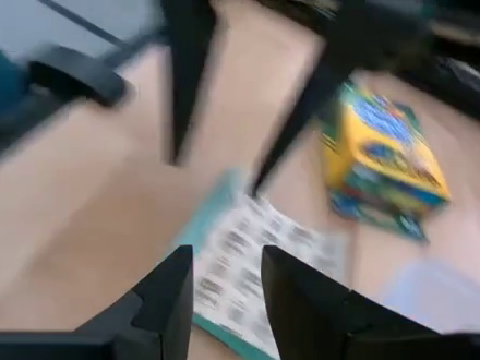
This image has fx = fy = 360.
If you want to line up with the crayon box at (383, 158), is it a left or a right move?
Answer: right
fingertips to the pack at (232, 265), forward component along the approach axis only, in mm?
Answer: Looks like 52 mm.
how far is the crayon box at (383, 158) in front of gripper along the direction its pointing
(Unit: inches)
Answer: Approximately 4.7 in.
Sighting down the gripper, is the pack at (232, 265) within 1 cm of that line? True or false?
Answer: False
